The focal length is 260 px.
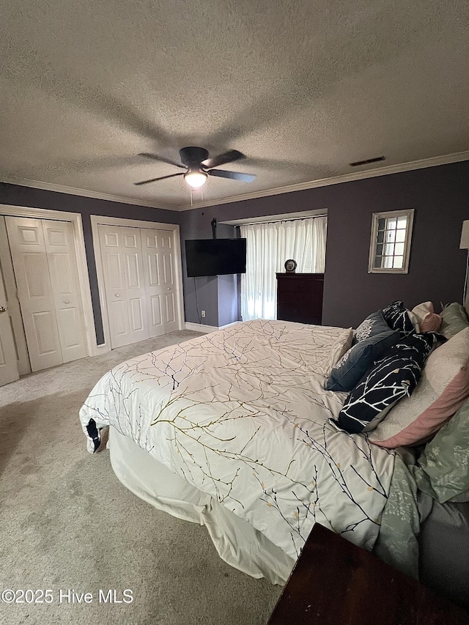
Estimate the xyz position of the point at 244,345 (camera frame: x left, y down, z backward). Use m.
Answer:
(-0.09, 0.29, -2.32)

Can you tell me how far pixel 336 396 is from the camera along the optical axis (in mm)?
1446

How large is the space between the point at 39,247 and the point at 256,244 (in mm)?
3444

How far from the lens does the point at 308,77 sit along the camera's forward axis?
5.06 ft

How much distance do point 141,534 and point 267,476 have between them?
862mm

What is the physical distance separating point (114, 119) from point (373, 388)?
2.42 metres

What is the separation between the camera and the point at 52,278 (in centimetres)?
365

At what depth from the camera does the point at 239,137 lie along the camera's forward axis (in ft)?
7.38

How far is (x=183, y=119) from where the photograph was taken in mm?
1940

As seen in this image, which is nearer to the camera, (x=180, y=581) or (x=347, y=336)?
(x=180, y=581)

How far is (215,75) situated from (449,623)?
7.79ft

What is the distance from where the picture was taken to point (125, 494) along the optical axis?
1.66 m

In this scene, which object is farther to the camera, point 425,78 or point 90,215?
point 90,215

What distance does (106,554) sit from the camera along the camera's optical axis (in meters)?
1.32

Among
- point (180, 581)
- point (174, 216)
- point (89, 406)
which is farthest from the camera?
point (174, 216)

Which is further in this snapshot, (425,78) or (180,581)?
(425,78)

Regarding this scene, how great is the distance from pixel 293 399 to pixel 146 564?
3.51 feet

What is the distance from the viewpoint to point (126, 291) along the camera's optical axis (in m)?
4.48

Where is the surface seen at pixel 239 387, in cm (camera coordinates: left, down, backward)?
(-3, 44, -156)

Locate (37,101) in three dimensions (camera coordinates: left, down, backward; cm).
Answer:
(128, -137, -170)

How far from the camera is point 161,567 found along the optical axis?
49.7 inches

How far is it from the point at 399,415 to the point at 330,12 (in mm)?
1757

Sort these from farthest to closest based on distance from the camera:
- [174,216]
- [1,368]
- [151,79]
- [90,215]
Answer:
[174,216] > [90,215] > [1,368] > [151,79]
